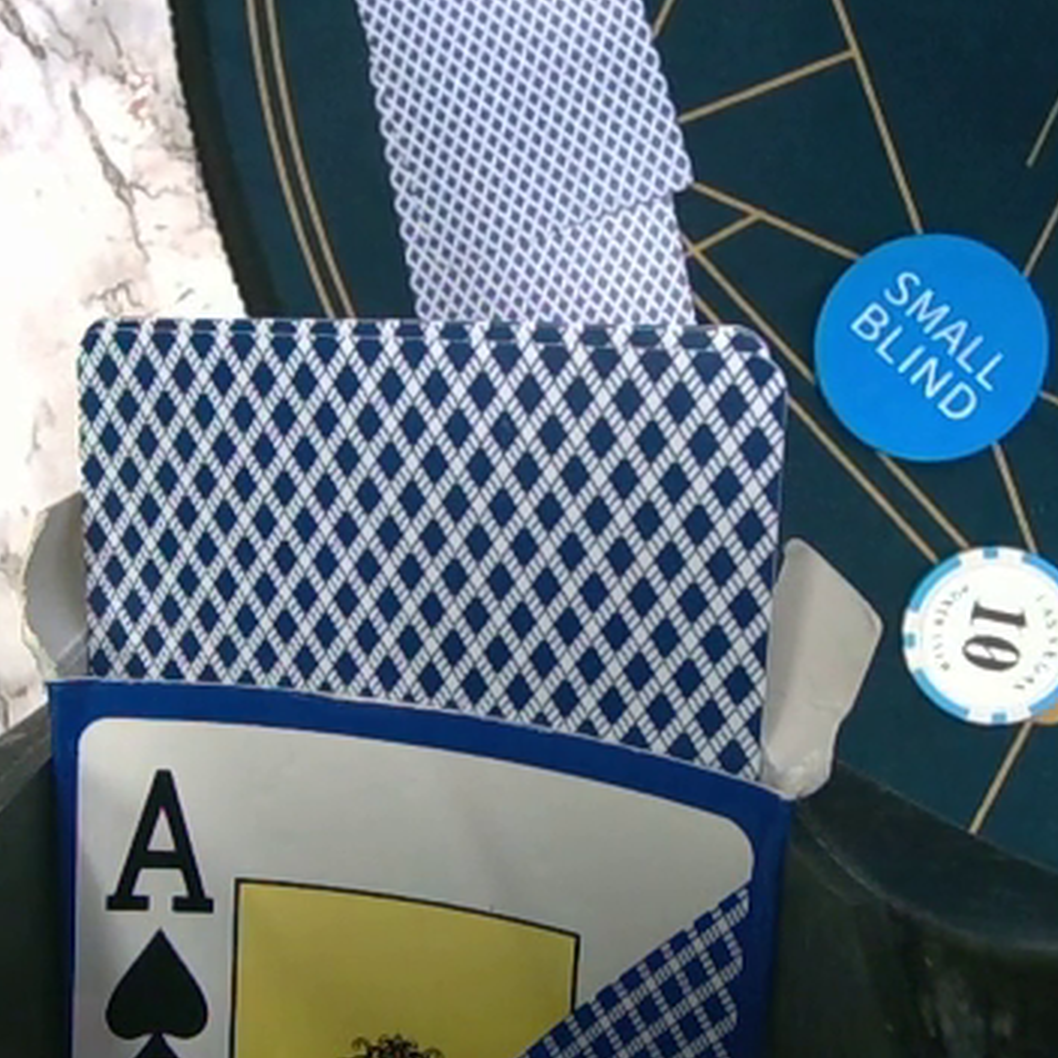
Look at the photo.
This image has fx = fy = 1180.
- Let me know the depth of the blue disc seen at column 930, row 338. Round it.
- 26 centimetres
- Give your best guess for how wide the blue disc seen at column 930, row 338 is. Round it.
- 5 centimetres
